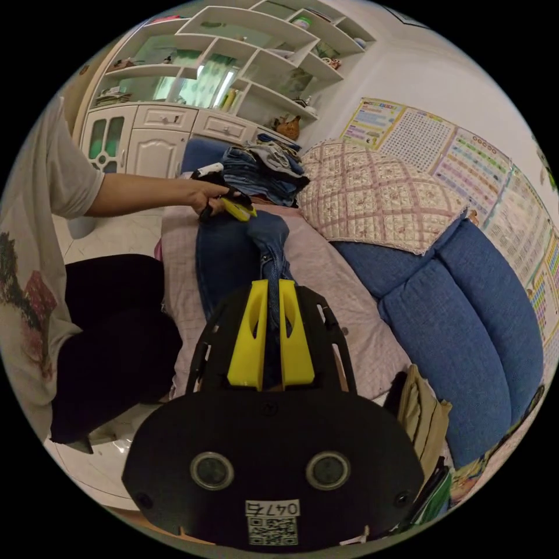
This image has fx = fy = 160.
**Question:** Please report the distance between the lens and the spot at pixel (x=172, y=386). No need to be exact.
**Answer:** 14 inches.

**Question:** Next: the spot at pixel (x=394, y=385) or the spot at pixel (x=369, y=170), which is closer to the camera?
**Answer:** The spot at pixel (x=394, y=385).

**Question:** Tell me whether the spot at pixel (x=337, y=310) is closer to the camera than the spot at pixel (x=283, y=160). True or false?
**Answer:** True.

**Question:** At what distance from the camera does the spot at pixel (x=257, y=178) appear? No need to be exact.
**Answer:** 46 inches.

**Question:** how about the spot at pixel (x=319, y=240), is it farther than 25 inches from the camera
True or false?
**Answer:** True.

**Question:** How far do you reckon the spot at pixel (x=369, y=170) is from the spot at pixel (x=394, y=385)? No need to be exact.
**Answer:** 57 inches.

